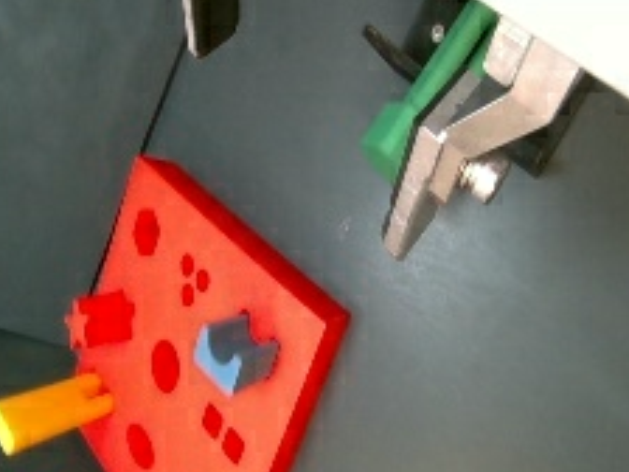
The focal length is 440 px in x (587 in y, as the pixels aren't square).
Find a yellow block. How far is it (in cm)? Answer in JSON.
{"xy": [29, 420], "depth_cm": 37.6}
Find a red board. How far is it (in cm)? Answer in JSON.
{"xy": [200, 467], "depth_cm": 37.9}
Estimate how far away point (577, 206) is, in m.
0.285
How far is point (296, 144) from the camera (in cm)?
39.6
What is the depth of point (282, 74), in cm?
40.6
